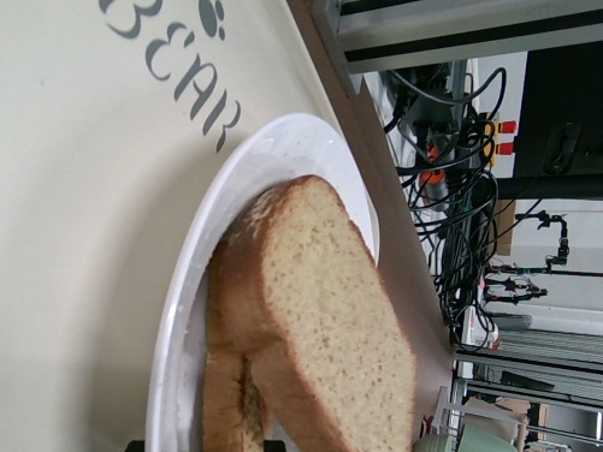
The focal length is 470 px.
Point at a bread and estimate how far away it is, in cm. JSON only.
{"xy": [234, 441], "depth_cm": 17.2}
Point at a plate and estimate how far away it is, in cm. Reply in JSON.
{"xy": [295, 146], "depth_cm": 19.3}
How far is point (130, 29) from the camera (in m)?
0.140
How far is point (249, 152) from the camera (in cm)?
15.7
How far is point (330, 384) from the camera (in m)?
0.171
